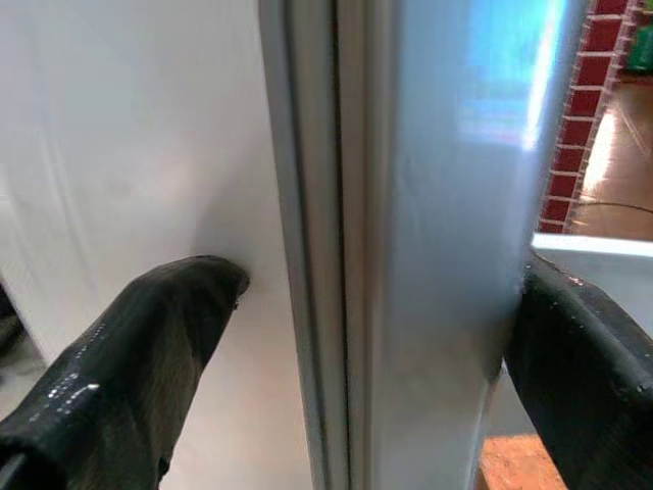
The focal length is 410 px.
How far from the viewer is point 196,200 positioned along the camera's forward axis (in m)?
0.089

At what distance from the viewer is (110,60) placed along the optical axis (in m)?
0.078

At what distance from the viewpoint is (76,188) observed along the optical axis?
0.094 m

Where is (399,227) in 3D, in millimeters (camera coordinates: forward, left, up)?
(65, -11, 2)

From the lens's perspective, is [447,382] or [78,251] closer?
[447,382]

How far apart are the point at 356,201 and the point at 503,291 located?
0.030 metres

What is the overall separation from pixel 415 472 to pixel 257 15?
10.1cm

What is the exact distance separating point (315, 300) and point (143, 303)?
3.2cm

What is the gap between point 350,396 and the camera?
92 mm

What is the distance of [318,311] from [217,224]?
0.030m

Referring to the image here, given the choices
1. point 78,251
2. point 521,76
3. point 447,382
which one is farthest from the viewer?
point 78,251

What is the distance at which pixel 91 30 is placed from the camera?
0.251 ft

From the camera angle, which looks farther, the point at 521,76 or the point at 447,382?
the point at 447,382

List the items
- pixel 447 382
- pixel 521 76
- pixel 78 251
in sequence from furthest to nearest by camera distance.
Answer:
pixel 78 251
pixel 447 382
pixel 521 76

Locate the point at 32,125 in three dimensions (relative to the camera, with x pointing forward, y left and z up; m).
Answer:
(0.089, 0.064, 0.025)

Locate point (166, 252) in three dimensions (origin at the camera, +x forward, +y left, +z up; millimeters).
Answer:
(97, 38, -3)

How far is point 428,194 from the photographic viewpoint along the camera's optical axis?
63mm

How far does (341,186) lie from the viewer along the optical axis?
0.071 m

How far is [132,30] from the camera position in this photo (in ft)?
0.246

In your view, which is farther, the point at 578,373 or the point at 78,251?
the point at 78,251

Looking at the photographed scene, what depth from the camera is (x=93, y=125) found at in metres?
0.085

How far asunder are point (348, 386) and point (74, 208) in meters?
0.076
